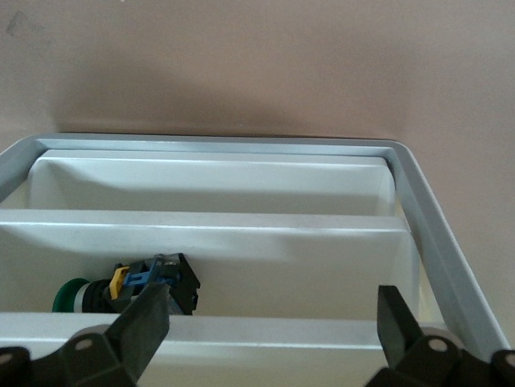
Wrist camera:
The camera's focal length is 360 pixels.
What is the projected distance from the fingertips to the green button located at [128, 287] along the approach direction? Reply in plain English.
The approach-axis offset between the TCP and the green button located at [128, 287] is 4.0 centimetres.
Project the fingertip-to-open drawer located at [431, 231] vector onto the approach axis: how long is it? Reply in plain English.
To be level with the open drawer located at [431, 231], the gripper must still advance 2.9 centimetres.
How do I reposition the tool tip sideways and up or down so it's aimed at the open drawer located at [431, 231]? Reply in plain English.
You point straight at the open drawer located at [431, 231] after moving 8.3 centimetres right and 2.7 centimetres up.
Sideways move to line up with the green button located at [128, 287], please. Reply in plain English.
Lining my fingers up with the green button located at [128, 287] takes a sideways move of 8.7 centimetres left.
